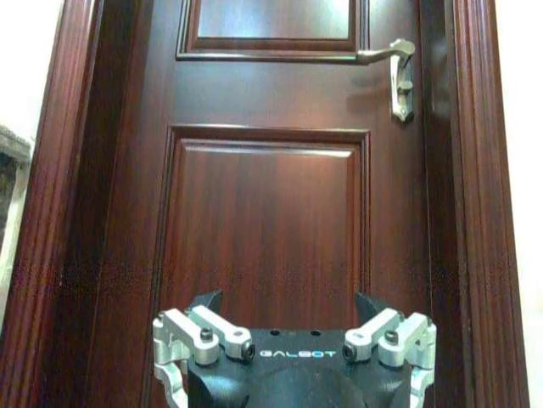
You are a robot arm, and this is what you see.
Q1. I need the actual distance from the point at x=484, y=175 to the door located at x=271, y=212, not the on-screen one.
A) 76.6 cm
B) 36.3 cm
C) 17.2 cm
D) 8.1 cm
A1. B

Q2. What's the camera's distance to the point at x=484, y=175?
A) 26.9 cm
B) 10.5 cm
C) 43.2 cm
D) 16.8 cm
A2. C

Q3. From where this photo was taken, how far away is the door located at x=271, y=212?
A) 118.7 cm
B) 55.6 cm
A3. B

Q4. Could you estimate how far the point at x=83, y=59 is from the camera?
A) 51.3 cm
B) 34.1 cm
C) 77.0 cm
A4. A

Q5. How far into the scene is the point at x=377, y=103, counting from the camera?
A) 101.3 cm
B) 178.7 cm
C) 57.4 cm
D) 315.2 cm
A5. C

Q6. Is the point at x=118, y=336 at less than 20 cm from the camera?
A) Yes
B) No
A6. B

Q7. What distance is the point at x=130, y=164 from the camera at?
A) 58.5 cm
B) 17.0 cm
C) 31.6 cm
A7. A

